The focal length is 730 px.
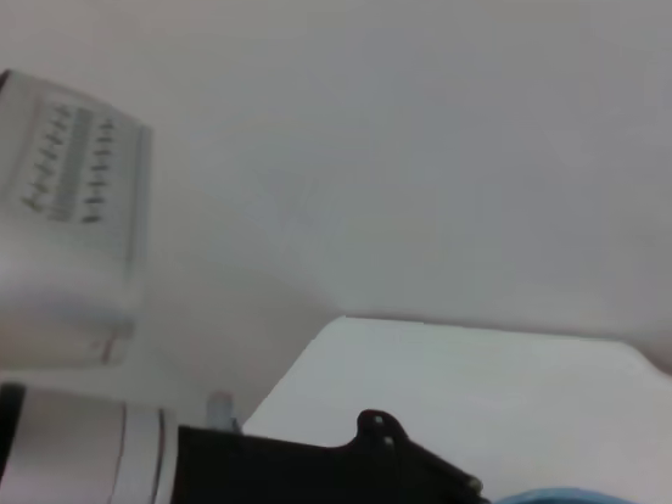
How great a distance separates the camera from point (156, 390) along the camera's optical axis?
4.094ft

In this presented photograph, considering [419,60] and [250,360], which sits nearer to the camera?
[419,60]

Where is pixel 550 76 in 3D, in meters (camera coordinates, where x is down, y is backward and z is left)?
(-0.086, -0.358, -0.105)

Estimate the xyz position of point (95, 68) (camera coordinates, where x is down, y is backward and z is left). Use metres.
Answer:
(-0.156, -0.635, 0.204)

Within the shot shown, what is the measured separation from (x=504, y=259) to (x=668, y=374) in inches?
5.15

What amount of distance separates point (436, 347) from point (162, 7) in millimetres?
345

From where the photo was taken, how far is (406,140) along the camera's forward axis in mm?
468

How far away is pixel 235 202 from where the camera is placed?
0.675 m

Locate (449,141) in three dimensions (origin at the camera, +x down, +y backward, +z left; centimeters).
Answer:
(-6.7, -44.3, -6.9)

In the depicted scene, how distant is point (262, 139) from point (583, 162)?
0.264 metres

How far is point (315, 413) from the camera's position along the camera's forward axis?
69.2 cm

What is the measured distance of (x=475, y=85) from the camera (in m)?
0.393

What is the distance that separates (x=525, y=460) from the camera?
47.3cm

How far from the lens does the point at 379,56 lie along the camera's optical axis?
42.2 cm

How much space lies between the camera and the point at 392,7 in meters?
0.386

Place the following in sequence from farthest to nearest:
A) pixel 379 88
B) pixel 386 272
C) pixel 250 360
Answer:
pixel 250 360 → pixel 386 272 → pixel 379 88

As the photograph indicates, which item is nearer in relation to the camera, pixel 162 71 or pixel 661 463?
pixel 661 463

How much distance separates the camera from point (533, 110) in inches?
15.06

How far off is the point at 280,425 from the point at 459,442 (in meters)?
0.242

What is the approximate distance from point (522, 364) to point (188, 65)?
0.332 metres

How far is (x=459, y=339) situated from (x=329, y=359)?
17.6 cm

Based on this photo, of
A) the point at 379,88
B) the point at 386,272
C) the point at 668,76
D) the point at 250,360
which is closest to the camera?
the point at 668,76
